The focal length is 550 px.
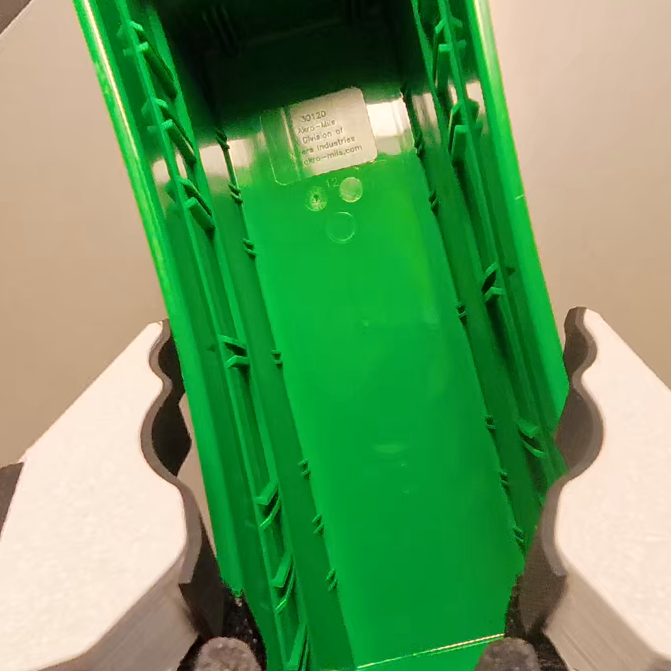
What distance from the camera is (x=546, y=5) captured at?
0.279 m

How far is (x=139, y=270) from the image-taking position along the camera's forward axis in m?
0.308

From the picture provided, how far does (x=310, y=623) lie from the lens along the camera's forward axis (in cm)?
18.4

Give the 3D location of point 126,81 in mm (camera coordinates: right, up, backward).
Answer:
(-54, 65, -150)

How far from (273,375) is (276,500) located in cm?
4.9

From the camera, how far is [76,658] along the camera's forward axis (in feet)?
0.197

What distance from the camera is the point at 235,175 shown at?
0.756 feet

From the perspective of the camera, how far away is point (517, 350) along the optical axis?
0.487 ft

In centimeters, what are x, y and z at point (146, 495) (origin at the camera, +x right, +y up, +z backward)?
(-2.7, -2.3, -8.0)

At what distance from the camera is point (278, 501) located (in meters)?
0.179

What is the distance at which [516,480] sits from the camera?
0.183 metres

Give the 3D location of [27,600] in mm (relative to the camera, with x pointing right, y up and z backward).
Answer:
(-37, -32, -66)

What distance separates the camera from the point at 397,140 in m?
0.221
